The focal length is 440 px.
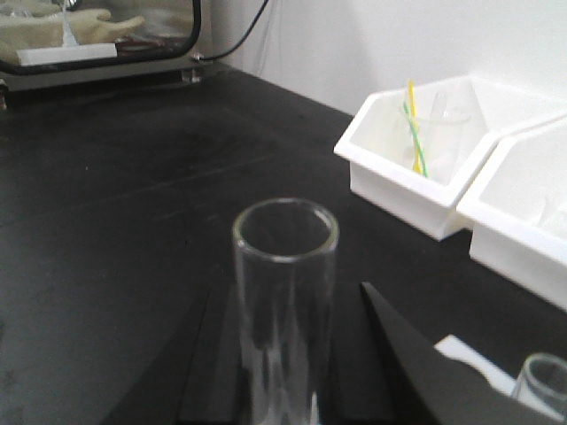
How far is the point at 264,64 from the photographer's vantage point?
970 mm

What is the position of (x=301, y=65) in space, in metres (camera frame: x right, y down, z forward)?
(0.034, -0.265, 0.879)

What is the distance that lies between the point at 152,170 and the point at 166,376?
544mm

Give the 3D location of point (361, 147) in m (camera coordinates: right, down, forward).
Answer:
(0.088, -0.059, 0.502)

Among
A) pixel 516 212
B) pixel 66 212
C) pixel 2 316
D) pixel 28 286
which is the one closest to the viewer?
pixel 2 316

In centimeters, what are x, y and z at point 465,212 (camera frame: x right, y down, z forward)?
(16.1, 1.3, 39.5)

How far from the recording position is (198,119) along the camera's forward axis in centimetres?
79.7

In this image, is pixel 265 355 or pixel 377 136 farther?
pixel 377 136

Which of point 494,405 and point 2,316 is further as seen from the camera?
point 2,316

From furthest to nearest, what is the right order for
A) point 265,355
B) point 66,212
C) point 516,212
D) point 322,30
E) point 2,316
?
point 322,30 > point 66,212 > point 516,212 > point 2,316 > point 265,355

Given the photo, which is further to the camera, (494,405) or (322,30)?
(322,30)

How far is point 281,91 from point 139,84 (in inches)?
11.32

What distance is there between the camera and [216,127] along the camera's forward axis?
769 millimetres

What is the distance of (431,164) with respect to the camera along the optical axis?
1.710 feet

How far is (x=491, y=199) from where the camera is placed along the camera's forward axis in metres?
0.39

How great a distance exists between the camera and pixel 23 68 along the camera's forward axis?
739 millimetres

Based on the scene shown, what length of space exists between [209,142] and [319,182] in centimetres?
20.7

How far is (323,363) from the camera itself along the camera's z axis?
0.09 metres

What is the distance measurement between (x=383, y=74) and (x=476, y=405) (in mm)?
714

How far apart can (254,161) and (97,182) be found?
216 millimetres

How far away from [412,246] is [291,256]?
15.93 inches

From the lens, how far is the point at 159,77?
34.81 inches

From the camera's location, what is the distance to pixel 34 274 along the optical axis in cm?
39.0
